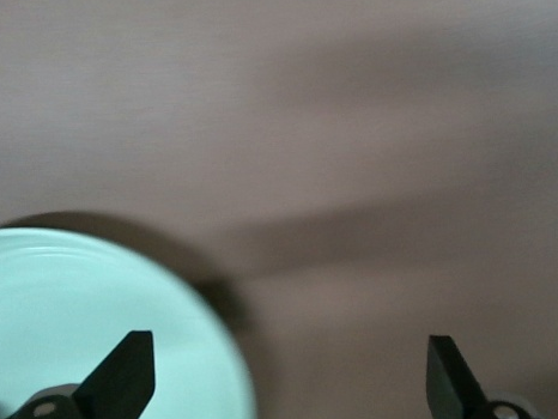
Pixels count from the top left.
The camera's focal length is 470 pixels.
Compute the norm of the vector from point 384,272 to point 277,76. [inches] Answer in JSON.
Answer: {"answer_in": 4.5}
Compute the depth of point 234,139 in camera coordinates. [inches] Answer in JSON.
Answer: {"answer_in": 9.0}
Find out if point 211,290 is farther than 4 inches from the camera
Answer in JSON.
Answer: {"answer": true}
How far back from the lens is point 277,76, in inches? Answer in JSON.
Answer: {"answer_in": 8.7}
